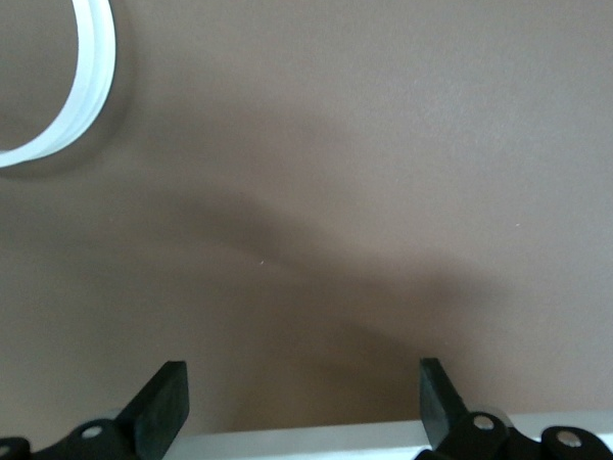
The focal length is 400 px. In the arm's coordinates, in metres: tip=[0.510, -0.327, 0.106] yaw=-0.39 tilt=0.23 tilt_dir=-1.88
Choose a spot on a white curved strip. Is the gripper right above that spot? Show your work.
White curved strip: at (96, 33)
Going straight down, the gripper lands at: (311, 259)
Offset right in the picture ≈ -0.110 m
Offset up in the picture ≈ 0.142 m
Picture right, in the arm's axes = (cos(yaw), sin(yaw)) = (cos(-0.39), sin(-0.39)) = (0.925, -0.380)
Picture up, in the arm's axes = (-sin(yaw), cos(yaw)) = (0.380, 0.925)
Move = offset right × picture right + offset up × picture up = -0.110 × (0.925, -0.380) + 0.142 × (0.380, 0.925) = (-0.048, 0.173) m
Target = tip + move = (0.510, -0.327) + (-0.048, 0.173) = (0.462, -0.154) m
Length of the move = √((-0.048)² + 0.173²) = 0.180 m
Lined up (within 0.02 m)? 0.180 ≥ 0.02, so no
